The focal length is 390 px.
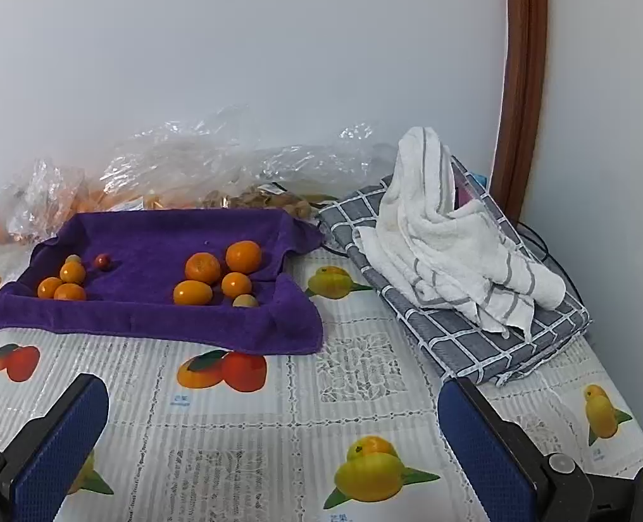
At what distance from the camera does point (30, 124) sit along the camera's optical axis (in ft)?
1.746

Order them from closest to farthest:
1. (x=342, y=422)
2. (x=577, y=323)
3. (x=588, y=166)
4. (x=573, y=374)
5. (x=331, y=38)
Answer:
1. (x=342, y=422)
2. (x=573, y=374)
3. (x=577, y=323)
4. (x=588, y=166)
5. (x=331, y=38)

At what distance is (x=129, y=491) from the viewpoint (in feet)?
0.750

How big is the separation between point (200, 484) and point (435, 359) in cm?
23.0

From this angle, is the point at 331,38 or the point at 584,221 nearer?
the point at 584,221

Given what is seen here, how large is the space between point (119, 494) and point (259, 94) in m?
0.564

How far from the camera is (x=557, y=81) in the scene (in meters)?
0.495

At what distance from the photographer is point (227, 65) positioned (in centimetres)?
54.0

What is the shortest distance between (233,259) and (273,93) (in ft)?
0.970

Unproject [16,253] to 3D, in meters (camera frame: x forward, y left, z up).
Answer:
(0.477, 0.478, 0.014)

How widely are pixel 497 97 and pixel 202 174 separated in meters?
0.523

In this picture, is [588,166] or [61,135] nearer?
[588,166]

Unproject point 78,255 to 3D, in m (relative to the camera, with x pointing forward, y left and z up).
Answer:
(0.442, 0.319, 0.008)

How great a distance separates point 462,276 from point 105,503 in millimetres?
375

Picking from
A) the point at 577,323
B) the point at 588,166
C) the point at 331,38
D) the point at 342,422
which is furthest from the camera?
the point at 331,38

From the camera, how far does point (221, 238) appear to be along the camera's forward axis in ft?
1.709

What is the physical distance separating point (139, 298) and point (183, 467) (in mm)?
221

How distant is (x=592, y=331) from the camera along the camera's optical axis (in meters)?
0.461

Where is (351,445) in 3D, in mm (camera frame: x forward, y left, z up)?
(283, -27, -145)

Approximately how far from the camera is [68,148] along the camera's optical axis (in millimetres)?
571

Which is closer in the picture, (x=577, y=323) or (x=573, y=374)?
(x=573, y=374)

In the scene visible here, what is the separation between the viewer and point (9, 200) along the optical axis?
0.481 m

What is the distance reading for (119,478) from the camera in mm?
237
